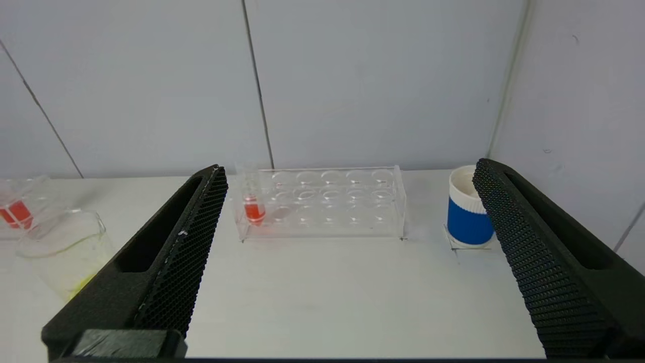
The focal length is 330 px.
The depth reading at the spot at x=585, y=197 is 37.3cm.
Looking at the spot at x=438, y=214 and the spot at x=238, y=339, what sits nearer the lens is the spot at x=238, y=339.
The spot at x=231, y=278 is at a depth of 42.5cm.
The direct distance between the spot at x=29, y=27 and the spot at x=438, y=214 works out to 68.8cm.
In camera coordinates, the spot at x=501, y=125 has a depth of 56.1cm.
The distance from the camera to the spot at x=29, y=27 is 50.1cm.
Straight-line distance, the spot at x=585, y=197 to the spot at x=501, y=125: 22.2cm.
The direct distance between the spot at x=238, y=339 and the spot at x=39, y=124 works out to 56.6cm.
